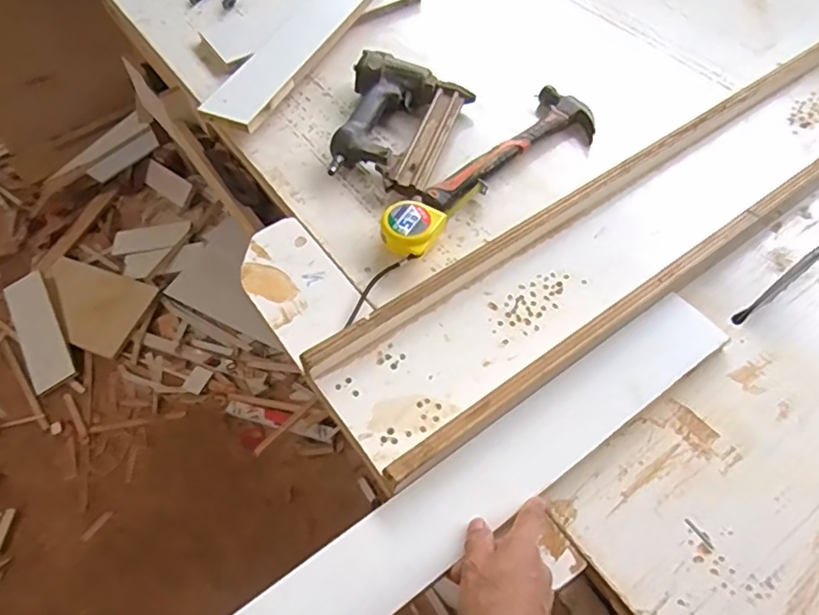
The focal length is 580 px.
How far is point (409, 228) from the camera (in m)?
0.65
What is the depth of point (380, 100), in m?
0.74
